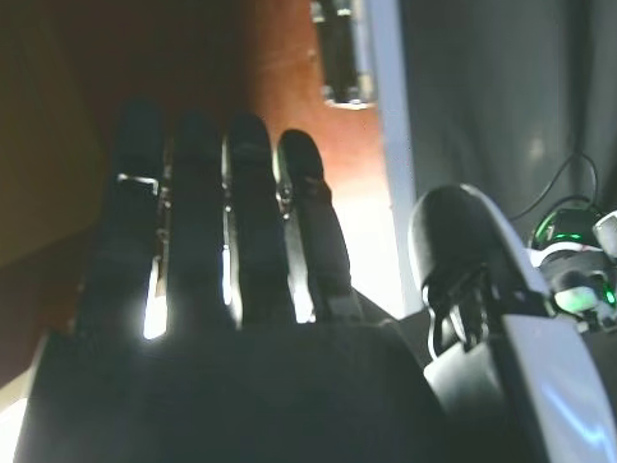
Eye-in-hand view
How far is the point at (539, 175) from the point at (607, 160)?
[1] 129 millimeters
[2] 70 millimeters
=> [1]
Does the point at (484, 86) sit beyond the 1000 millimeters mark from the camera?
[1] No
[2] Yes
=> [1]
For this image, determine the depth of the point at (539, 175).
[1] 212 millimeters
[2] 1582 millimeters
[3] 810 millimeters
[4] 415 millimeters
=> [3]
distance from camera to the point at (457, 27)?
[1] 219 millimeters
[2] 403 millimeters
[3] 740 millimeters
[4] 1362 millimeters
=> [3]
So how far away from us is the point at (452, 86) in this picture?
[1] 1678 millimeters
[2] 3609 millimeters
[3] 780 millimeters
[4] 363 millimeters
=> [3]
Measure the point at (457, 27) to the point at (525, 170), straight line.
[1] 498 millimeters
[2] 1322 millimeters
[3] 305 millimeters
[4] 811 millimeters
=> [3]
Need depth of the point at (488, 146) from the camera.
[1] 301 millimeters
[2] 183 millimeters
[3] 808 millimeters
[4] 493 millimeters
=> [3]
